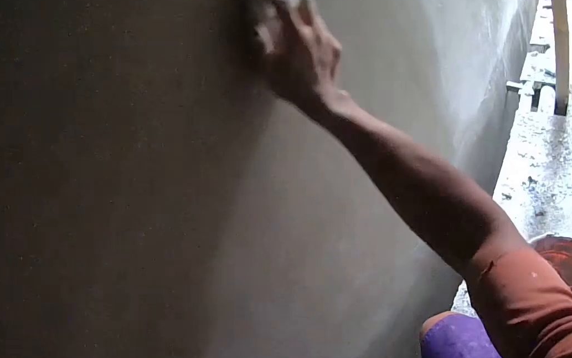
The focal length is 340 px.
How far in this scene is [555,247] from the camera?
59.7cm

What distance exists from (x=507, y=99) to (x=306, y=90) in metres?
1.379

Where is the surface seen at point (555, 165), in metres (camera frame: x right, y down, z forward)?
(0.845, -0.086, 0.835)

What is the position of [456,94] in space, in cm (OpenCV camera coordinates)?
(46.4, -25.1, 84.9)

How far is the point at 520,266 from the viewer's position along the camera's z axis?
22.9 cm

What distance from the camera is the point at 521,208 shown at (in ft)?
2.722

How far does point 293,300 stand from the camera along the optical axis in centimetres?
59.0

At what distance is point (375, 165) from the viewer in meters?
0.383

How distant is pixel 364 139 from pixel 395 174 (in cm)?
5.2

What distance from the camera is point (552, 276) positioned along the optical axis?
0.212 metres

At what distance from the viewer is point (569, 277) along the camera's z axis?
0.602m

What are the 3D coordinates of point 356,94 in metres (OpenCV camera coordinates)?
(0.143, -0.180, 0.690)

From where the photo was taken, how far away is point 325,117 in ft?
1.289

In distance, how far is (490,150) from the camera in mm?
1242
